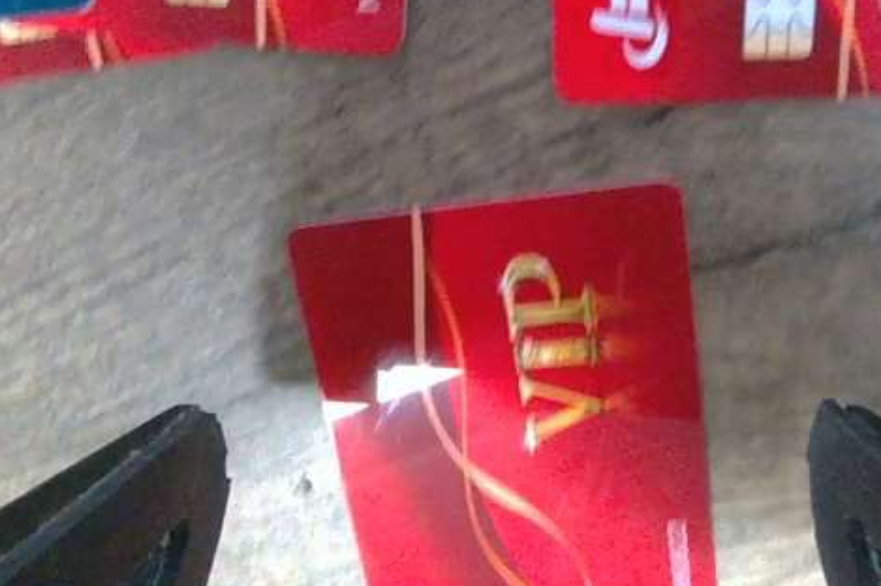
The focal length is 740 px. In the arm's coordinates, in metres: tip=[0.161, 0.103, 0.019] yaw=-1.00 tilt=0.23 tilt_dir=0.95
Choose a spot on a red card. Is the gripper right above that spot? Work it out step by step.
Red card: at (528, 493)
Where the gripper would land: (523, 410)
Error right in the picture ≈ 0.001 m
Error up in the picture ≈ -0.014 m
Picture right, in the arm's axes = (cos(yaw), sin(yaw)) = (cos(-1.00), sin(-1.00)) = (0.540, -0.841)
Picture up, in the arm's axes = (-sin(yaw), cos(yaw)) = (0.841, 0.540)
Move = error right × picture right + error up × picture up = 0.001 × (0.540, -0.841) + (-0.014) × (0.841, 0.540) = (-0.011, -0.008) m
Goal = tip + move = (0.161, 0.103) + (-0.011, -0.008) = (0.150, 0.095) m
Distance to move = √((-0.011)² + (-0.008)²) = 0.014 m
Lined up (within 0.02 m)? 0.014 < 0.02, so yes
